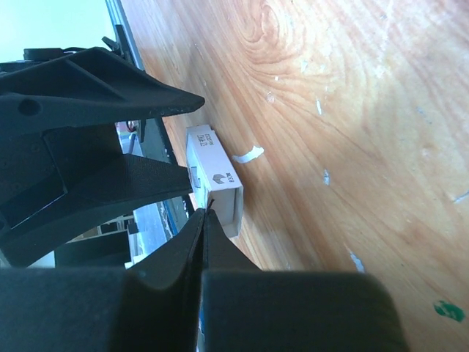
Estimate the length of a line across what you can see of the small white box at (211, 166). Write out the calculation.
True size ≈ 6.5 cm
Edge pixels: (200, 125), (232, 237)
Size in pixels = √((232 - 200)² + (237 - 125)²) = 116 px
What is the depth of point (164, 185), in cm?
18.9
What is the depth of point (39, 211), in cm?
17.5
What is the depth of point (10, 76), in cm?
15.1
